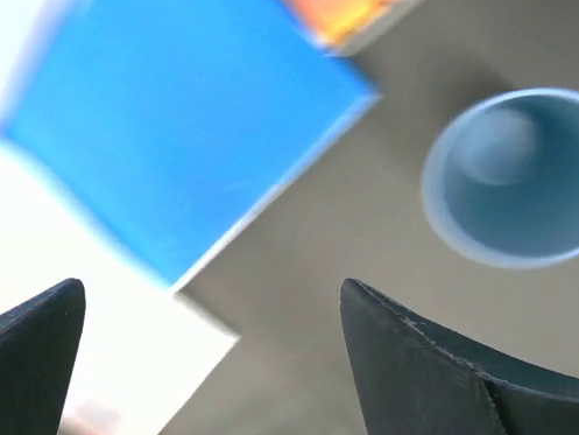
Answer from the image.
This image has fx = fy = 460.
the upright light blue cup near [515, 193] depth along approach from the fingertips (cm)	11
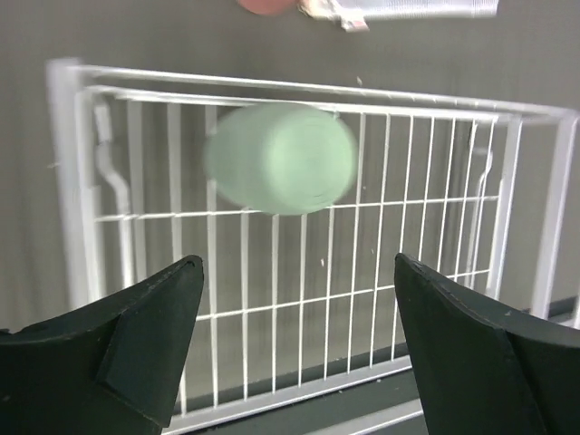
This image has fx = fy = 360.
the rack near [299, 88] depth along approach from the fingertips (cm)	22
